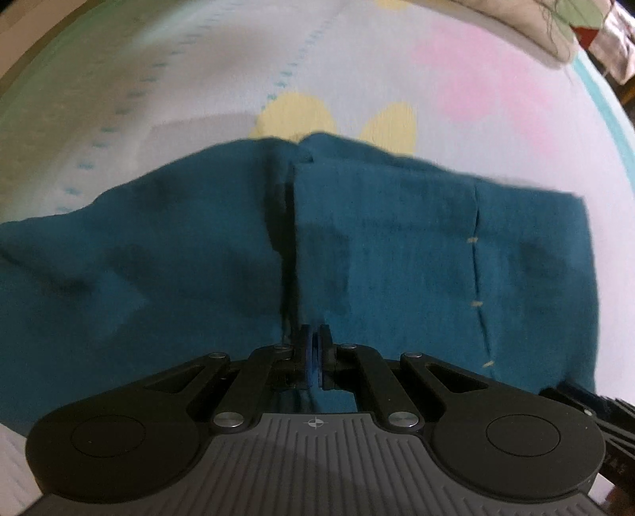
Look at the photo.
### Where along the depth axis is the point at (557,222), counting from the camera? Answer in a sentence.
The point at (557,222) has a depth from the camera of 177 mm.

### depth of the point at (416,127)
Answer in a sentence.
The point at (416,127) lies at roughly 213 mm from the camera.

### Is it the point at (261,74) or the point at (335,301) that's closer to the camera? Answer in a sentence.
In this photo, of the point at (261,74) and the point at (335,301), the one closer to the camera is the point at (335,301).

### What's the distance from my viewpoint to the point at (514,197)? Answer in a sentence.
The range from the camera to the point at (514,197) is 178 mm.

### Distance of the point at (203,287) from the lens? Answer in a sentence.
Seen from the camera, the point at (203,287) lies at a depth of 161 mm.

